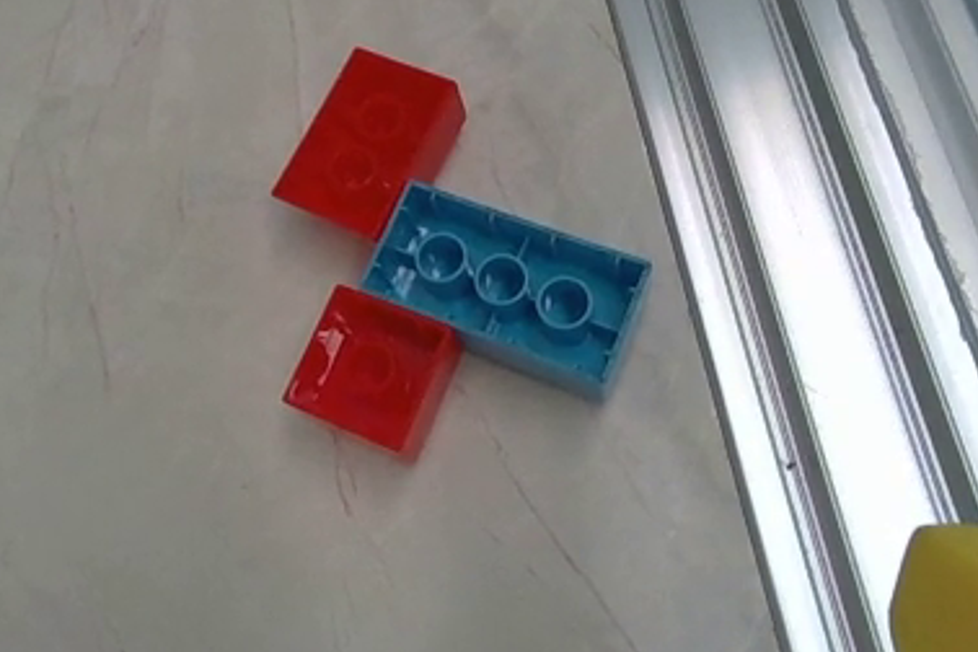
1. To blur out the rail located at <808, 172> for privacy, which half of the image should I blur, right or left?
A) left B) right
B
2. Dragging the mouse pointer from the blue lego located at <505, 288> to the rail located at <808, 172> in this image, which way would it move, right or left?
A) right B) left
A
